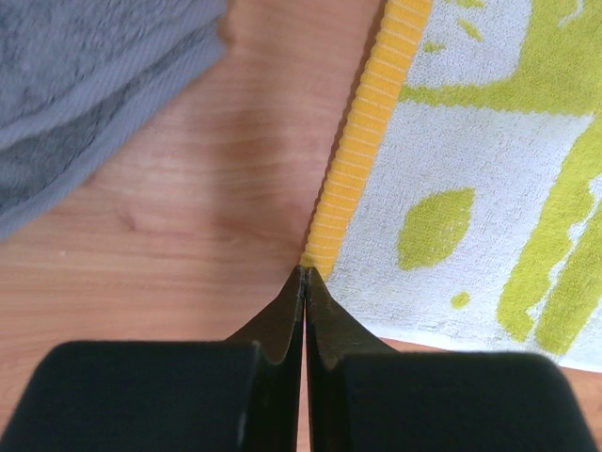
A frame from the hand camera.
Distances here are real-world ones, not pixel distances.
The straight-line distance between the spot at (390, 64) and the spot at (467, 216) is 0.07 metres.
The straight-line distance between the spot at (440, 406) and the spot at (371, 344) is 0.05 metres.
The straight-line distance between the spot at (568, 61) and the spot at (321, 226) is 0.10 metres.
From the camera's viewpoint, the farther of the spot at (390, 64) and the spot at (321, 226) is the spot at (321, 226).
The spot at (467, 216) sits 0.15 metres from the camera.
Looking at the spot at (568, 61) and the spot at (371, 344), the camera sits closer to the spot at (371, 344).
